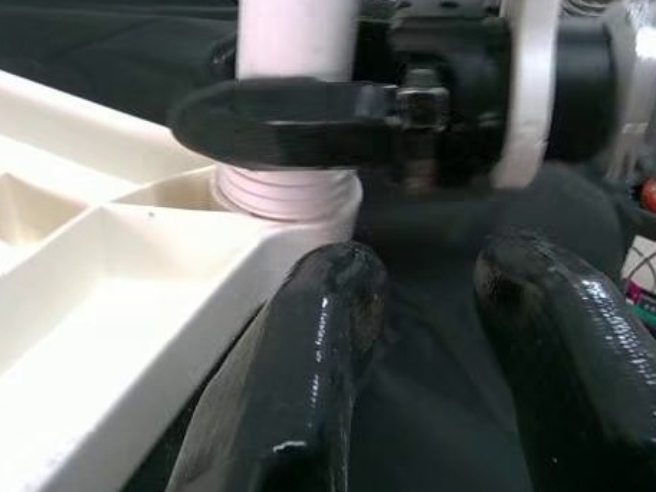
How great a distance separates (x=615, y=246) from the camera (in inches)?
10.72

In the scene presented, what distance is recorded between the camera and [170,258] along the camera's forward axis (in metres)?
0.18

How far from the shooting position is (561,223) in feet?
0.91

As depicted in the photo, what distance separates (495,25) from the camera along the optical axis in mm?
158

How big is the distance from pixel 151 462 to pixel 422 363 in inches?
3.50

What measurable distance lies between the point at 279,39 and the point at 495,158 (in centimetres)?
7.3

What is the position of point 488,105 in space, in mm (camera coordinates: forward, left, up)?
(157, -45, 39)

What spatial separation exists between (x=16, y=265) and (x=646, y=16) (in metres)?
0.19

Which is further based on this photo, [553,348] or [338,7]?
[338,7]

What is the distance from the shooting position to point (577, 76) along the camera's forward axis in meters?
0.16

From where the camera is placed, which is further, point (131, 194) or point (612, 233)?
point (612, 233)

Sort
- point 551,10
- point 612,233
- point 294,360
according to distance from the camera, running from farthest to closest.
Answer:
point 612,233 → point 551,10 → point 294,360

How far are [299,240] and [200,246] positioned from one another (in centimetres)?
3.1

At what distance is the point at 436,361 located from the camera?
0.20 m

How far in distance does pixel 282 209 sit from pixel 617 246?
0.595 feet

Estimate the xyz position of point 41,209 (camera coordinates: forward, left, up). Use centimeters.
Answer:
(20.2, 9.7, 1.3)

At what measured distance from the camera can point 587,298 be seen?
0.07 meters

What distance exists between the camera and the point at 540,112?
0.506ft

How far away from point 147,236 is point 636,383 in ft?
0.50

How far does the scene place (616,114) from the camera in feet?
0.53

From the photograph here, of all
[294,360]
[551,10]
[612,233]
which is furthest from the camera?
[612,233]

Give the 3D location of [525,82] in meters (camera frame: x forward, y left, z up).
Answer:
(0.152, -0.054, 0.045)

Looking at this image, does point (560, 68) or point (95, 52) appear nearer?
point (560, 68)
